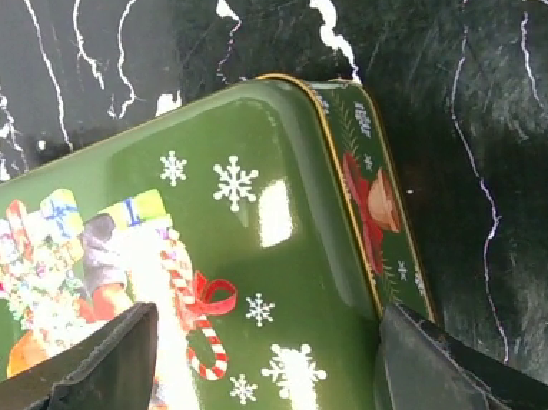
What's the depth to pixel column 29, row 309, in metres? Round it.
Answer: About 0.19 metres.
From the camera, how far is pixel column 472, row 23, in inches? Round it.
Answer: Approximately 7 inches.
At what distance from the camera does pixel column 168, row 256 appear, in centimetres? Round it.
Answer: 16 centimetres, roughly.
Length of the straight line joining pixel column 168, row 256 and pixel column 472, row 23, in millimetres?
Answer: Close to 113 millimetres.
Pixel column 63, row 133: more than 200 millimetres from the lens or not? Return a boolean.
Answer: True
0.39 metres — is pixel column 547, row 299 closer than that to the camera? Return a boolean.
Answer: True
